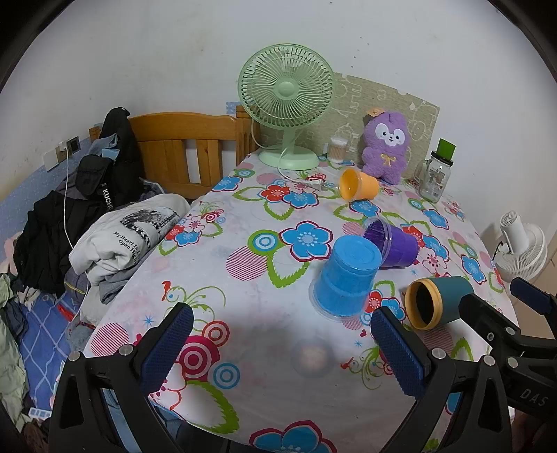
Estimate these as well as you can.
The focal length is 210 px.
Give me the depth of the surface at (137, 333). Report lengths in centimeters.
roughly 19.1 cm
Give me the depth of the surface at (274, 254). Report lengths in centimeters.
roughly 30.9 cm
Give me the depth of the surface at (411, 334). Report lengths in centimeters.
roughly 7.8 cm
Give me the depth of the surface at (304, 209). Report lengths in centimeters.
roughly 40.3 cm
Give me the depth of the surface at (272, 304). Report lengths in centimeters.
roughly 24.7 cm
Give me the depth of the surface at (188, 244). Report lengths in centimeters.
roughly 30.9 cm
